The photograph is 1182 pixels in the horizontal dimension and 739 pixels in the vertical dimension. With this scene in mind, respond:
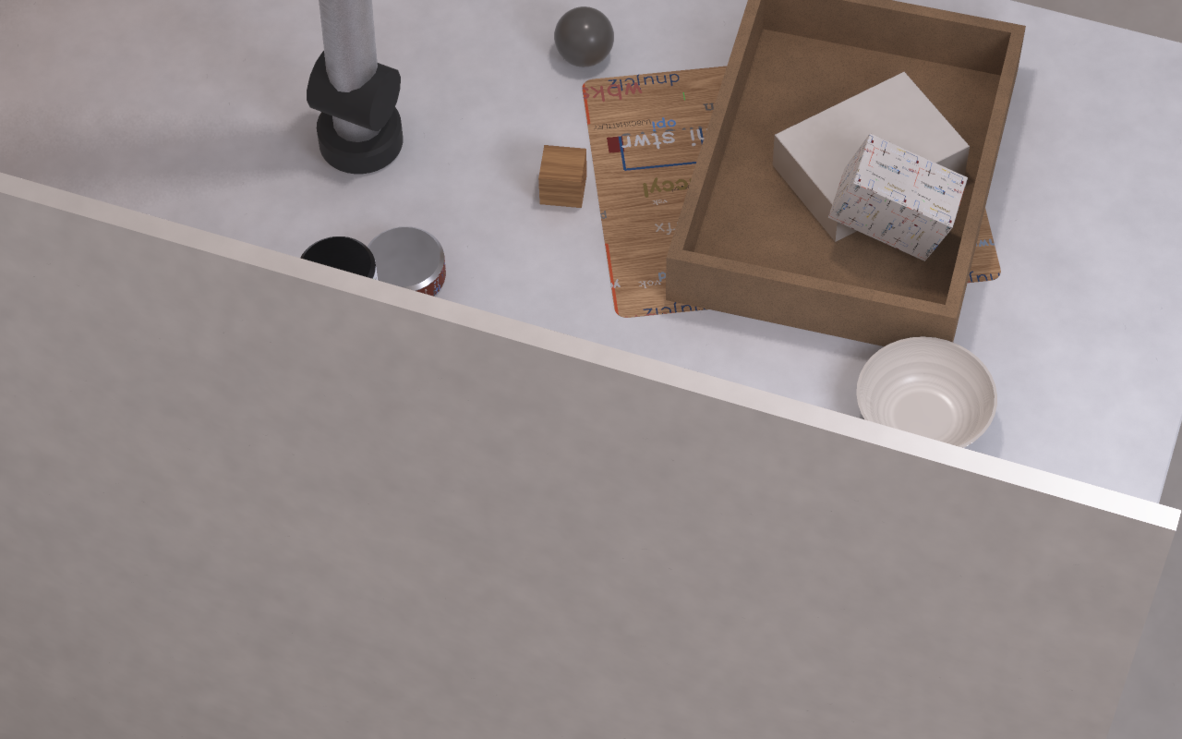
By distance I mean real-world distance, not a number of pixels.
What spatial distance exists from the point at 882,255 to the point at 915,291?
57 mm

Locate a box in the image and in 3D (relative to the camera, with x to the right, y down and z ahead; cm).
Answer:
[898, 197], at (31.2, -17.5, 268.6)

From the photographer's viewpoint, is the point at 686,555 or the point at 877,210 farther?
the point at 877,210

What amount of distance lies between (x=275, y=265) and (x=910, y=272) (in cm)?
78.1

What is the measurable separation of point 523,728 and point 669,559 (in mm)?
487

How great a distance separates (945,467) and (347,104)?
89.7cm

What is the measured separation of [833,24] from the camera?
2923 millimetres

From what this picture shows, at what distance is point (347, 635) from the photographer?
2.820m

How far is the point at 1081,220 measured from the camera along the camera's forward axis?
2.810 metres

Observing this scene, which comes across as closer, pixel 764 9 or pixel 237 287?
pixel 237 287

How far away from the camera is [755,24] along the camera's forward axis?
9.488 ft

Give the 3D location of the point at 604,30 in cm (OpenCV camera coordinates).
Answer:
(1.5, -37.2, 289.5)

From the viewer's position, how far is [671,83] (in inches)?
115.05

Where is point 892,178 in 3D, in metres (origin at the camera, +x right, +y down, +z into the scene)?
(0.307, -0.194, 2.694)

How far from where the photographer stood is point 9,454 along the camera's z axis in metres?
2.751

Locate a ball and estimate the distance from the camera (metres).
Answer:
[584, 36], 2.886 metres

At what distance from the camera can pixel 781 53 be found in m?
2.941

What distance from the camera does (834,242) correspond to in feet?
9.166

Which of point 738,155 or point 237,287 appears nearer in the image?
point 237,287
